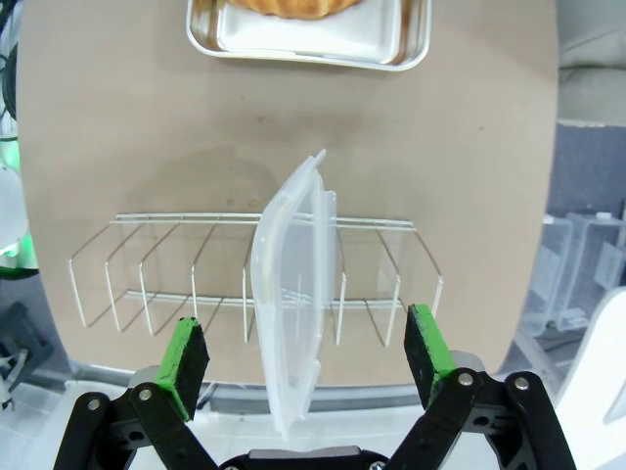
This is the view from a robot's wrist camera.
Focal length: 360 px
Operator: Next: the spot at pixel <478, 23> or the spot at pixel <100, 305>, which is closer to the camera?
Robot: The spot at pixel <478, 23>
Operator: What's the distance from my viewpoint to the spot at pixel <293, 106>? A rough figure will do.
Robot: 306mm
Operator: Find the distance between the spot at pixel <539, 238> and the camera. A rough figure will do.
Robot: 348mm
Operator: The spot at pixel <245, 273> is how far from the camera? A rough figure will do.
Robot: 353mm
